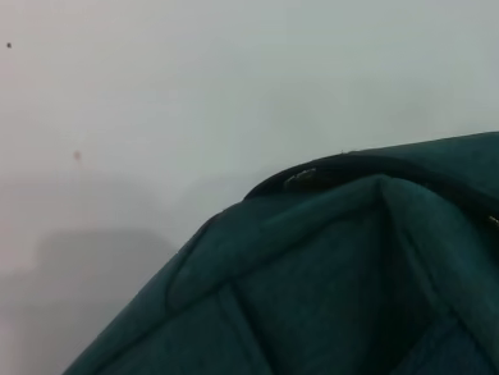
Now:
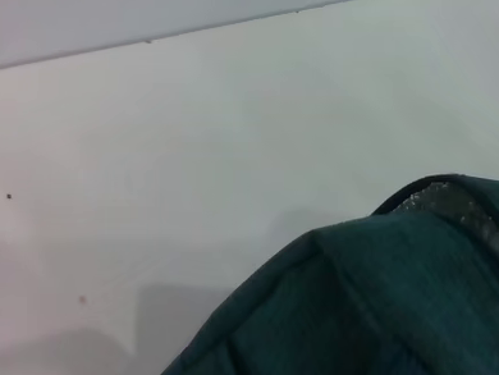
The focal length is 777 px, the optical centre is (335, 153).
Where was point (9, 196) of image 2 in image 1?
[8, 44]
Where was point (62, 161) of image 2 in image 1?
[60, 23]
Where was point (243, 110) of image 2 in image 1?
[243, 9]
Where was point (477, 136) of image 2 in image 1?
[466, 75]
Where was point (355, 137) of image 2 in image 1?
[348, 54]
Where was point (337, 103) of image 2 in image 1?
[334, 19]
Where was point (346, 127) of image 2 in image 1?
[341, 43]
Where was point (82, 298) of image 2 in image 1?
[70, 153]
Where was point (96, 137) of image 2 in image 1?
[96, 6]
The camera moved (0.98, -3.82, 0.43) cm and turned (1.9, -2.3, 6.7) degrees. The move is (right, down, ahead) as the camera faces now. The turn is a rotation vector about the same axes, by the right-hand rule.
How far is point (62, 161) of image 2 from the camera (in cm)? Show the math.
Same point in image 1: (60, 23)
Lens distortion: small
Without the rotation = (60, 23) rotated by (-1.9, 2.3, -6.7) degrees = (84, 81)
Parallax in y = 81 - 161 = -80 px
Pixels from centre = 81 - 153 = -72 px
Depth = (focal length * move down - pixels from centre * move ahead) / parallax = (777 * (-3.82) - (-72) * 0.43) / (-80) = (-2968.14 - (-30.96)) / (-80) = -2937.18 / (-80) = 36.7 cm
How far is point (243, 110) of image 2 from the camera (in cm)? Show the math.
Same point in image 1: (243, 9)
Lens distortion: small
Without the rotation = (243, 9) rotated by (-1.9, 2.3, -6.7) degrees = (260, 46)
Parallax in y = 46 - 110 = -64 px
Pixels from centre = 46 - 153 = -107 px
Depth = (focal length * move down - pixels from centre * move ahead) / parallax = (777 * (-3.82) - (-107) * 0.43) / (-64) = (-2968.14 - (-46.01)) / (-64) = -2922.13 / (-64) = 45.7 cm
